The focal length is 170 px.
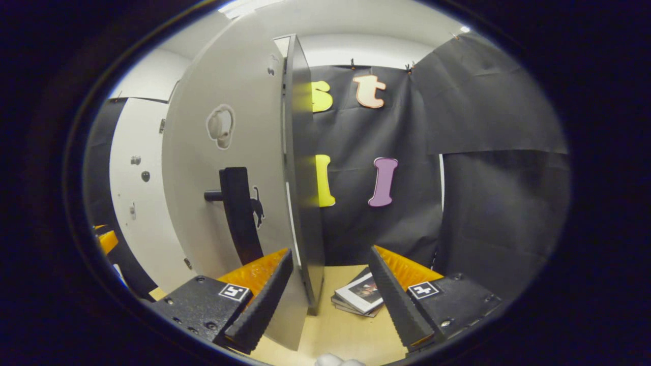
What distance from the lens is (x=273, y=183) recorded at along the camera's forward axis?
264 mm

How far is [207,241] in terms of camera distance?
4.25 inches

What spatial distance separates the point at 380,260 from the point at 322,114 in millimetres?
893

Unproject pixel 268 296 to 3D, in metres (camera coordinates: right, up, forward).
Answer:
(-0.036, -0.077, 0.075)

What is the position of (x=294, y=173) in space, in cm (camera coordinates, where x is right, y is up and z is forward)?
(-6.1, 3.1, 31.5)

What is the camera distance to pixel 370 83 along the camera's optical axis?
0.779 meters

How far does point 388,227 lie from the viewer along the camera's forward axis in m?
0.866

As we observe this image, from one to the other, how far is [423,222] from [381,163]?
46.3 cm

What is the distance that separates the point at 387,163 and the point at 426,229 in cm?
49.3

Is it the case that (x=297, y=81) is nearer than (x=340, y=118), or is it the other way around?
(x=297, y=81)

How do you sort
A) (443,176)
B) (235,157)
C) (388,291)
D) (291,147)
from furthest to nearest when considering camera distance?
(443,176) > (291,147) > (235,157) > (388,291)

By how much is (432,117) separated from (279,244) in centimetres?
90.7

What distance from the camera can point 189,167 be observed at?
9.7 centimetres

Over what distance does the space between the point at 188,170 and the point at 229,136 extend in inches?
2.77

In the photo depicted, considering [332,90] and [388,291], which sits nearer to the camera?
[388,291]

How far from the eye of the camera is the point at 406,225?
2.751 ft

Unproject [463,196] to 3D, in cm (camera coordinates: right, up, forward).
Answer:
(59.2, -4.6, 51.1)

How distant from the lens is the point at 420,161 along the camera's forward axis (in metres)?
0.786

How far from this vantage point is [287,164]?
31.2 centimetres

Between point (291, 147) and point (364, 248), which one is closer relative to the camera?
point (291, 147)

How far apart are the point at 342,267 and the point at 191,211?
2.877ft

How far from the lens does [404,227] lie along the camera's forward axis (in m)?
0.841

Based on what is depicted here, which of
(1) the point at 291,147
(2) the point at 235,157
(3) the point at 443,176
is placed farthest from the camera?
(3) the point at 443,176
